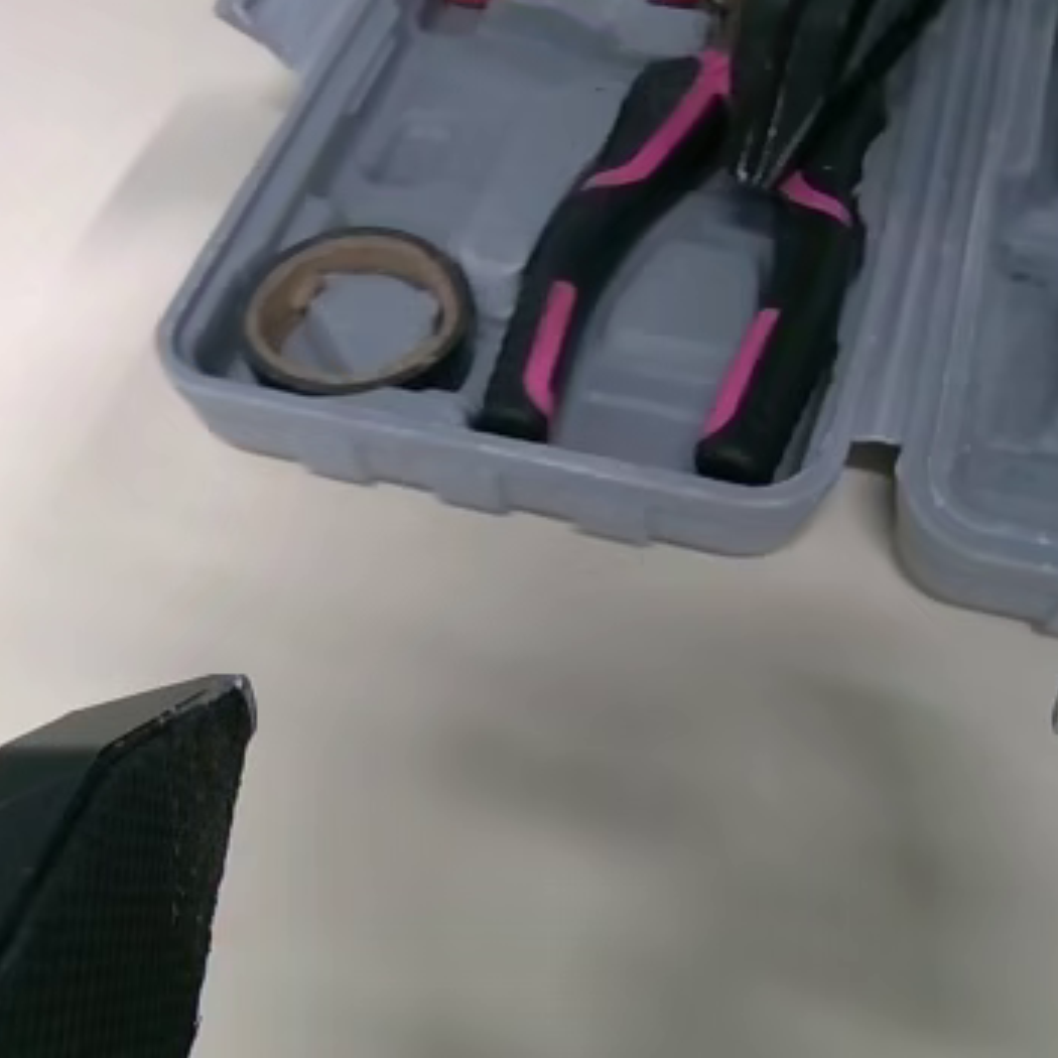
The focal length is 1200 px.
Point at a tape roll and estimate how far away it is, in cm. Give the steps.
Position in the image: (282, 294)
Edges: (246, 311), (473, 311)
Span in the image = 473 - 246 = 227 px
Actual span: about 4.1 cm
Distance = focal length * actual span / span in the image = 1200 * 4.1 / 227 = 21.7 cm
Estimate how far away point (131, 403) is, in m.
0.216
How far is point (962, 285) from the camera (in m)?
0.206
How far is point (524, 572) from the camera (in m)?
0.196
